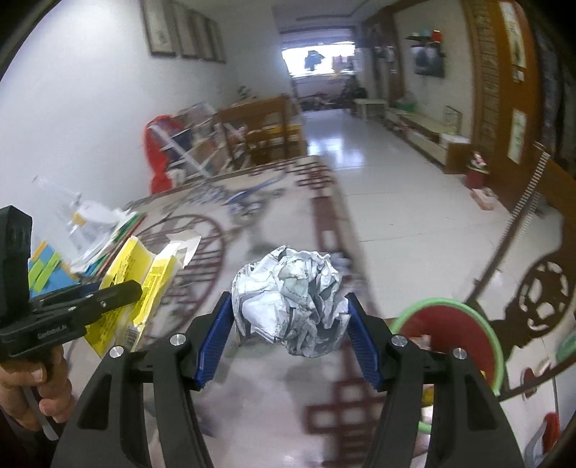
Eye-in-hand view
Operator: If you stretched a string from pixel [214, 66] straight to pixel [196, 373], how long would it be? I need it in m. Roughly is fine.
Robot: 2.99 m
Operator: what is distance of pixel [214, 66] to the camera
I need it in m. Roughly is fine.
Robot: 1.93 m
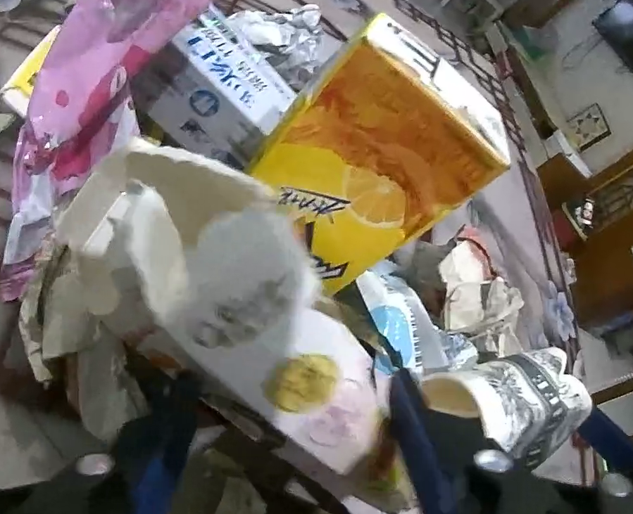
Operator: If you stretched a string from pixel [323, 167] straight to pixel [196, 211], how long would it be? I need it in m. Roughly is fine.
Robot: 0.06 m
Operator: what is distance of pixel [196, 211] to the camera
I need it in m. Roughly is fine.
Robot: 0.09 m
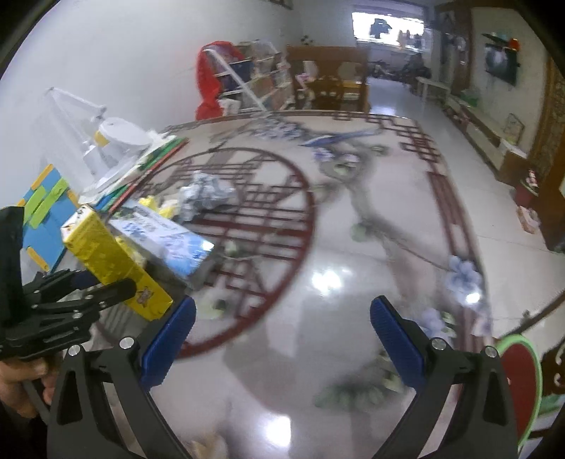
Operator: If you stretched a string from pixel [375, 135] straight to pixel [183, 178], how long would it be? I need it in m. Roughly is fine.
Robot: 0.42 m
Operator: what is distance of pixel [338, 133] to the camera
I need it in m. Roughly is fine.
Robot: 0.43 m
